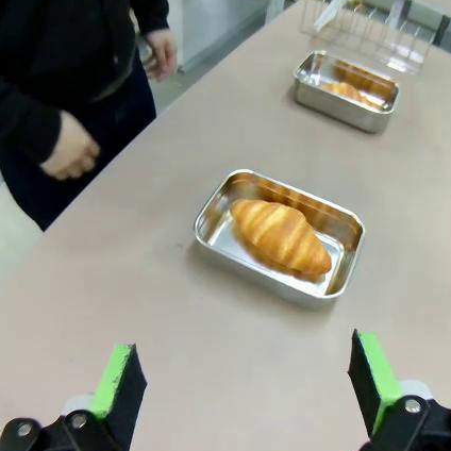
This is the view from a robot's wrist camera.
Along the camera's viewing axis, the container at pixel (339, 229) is 48 cm out.
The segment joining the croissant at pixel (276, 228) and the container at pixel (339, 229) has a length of 9 cm.
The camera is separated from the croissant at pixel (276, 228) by 46 cm.
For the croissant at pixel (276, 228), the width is 7 cm.
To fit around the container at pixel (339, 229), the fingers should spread 13 cm.
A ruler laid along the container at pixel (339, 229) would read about 19 cm.
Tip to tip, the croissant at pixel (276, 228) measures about 14 cm.
